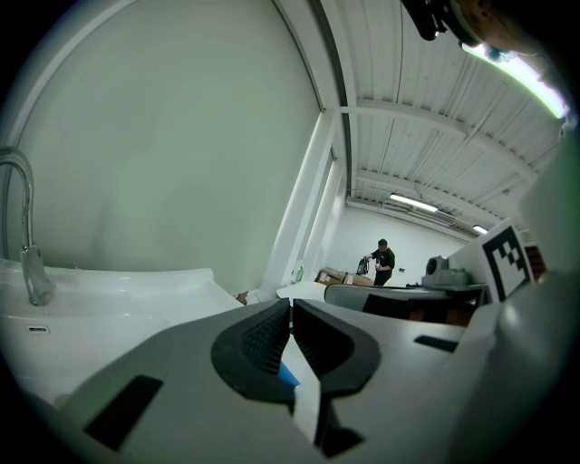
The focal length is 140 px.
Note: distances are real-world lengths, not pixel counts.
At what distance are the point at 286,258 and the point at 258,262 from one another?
263 mm

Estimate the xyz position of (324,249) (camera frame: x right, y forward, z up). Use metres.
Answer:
(0.795, 3.048, -0.407)

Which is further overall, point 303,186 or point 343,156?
point 343,156

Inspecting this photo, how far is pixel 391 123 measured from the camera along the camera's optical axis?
1.39m

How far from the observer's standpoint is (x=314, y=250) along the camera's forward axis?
225.5 centimetres

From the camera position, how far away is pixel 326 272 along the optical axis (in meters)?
2.87

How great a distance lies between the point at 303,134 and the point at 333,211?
2.06m

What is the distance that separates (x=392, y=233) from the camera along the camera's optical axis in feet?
11.98

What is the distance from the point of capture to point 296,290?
4.242 ft

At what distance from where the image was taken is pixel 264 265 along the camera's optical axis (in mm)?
1249

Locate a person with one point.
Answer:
(382,261)

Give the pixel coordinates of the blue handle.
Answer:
[286,372]

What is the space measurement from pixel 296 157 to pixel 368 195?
3559mm

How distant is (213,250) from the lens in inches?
27.55

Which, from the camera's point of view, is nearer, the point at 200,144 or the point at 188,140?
the point at 188,140

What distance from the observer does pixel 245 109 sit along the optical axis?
56.6 centimetres

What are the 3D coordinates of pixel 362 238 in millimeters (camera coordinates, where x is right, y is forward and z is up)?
(2220, 3937, -216)

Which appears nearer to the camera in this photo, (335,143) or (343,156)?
(335,143)

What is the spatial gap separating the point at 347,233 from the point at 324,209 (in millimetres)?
2229
